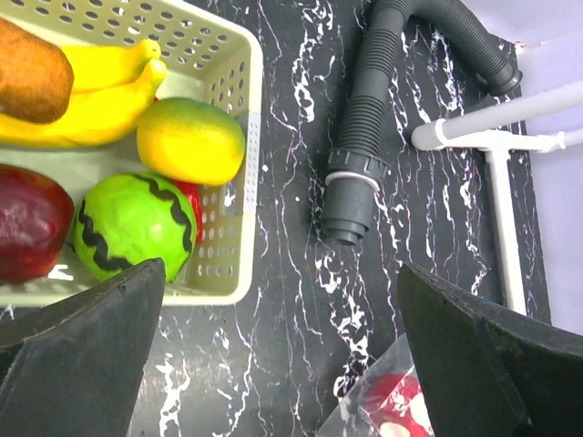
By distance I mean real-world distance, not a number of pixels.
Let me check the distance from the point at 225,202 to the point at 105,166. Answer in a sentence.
The distance from the point at 225,202 to the point at 105,166 is 100 mm.
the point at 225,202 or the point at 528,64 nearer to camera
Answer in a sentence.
Between the point at 528,64 and the point at 225,202, the nearer to the camera turns out to be the point at 225,202.
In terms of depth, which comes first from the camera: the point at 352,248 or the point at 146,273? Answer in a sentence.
Of the point at 352,248 and the point at 146,273, the lower depth value goes to the point at 146,273.
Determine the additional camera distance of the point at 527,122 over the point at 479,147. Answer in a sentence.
The point at 527,122 is more remote from the camera than the point at 479,147 by 158 mm.
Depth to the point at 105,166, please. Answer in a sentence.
The z-distance from the camera to the point at 105,166 is 309 mm.
